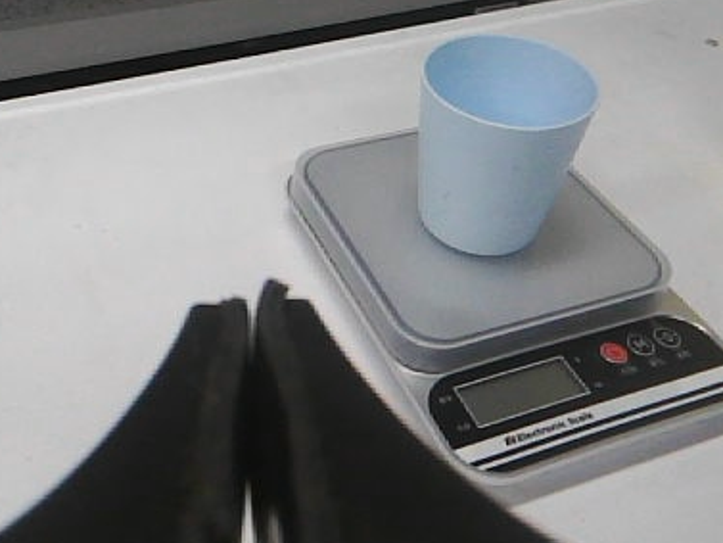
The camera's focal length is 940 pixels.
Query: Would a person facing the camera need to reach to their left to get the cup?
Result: yes
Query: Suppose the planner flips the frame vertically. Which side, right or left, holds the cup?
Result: right
